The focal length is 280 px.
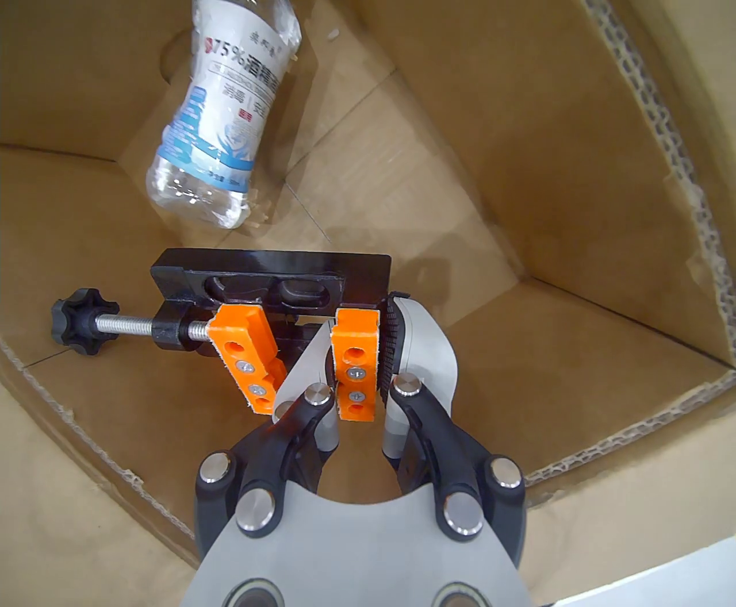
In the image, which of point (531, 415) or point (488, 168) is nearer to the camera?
point (531, 415)

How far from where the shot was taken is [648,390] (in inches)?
3.29

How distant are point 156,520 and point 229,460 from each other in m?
0.107

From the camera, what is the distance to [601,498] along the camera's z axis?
84 millimetres

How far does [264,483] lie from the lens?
62 millimetres

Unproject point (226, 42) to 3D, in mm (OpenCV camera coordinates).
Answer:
(-67, -137, 128)

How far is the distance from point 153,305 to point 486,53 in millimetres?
231

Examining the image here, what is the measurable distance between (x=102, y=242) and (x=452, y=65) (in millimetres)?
238

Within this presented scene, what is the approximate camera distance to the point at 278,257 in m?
0.113

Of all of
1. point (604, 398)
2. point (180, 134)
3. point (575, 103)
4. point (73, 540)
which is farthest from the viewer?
point (180, 134)

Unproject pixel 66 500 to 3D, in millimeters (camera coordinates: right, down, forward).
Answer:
(-133, 85, 117)

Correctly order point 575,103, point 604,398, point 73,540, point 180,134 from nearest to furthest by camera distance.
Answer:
point 575,103
point 604,398
point 73,540
point 180,134

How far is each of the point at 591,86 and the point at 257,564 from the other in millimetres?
133

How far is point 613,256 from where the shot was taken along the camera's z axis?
0.324 feet

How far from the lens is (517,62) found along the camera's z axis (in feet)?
0.251

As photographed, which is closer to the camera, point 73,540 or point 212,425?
point 73,540

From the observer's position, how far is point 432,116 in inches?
7.17

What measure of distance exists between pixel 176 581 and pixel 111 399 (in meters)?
0.095

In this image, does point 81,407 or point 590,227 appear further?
point 81,407

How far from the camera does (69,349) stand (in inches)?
5.37

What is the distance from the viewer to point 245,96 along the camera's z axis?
0.474 feet

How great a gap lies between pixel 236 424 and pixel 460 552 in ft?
0.576

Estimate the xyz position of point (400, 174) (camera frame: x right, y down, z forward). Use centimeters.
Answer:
(3.0, -10.2, 20.3)
